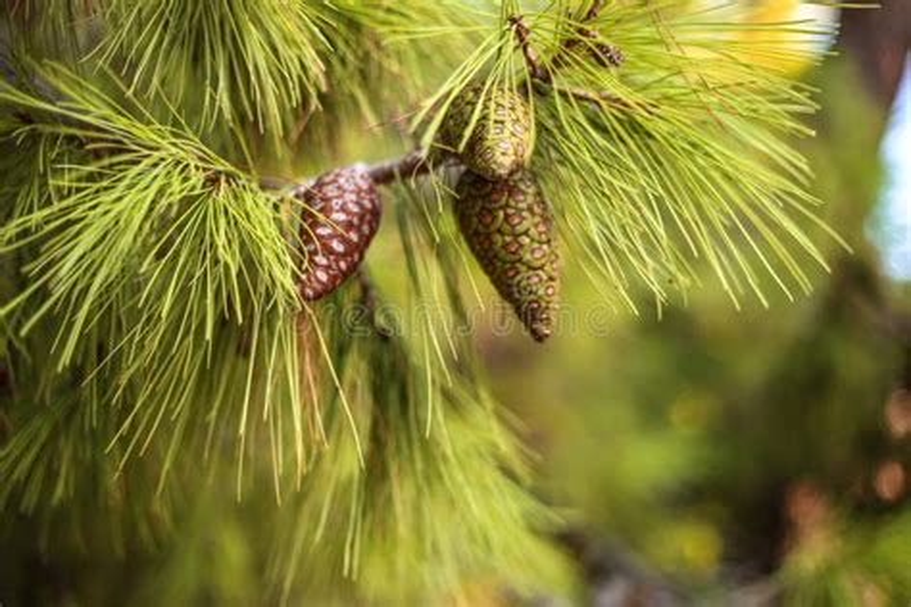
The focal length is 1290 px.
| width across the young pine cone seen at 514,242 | 3.4 centimetres |
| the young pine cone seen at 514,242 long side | 7.2 centimetres |
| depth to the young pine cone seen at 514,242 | 53.5 centimetres |
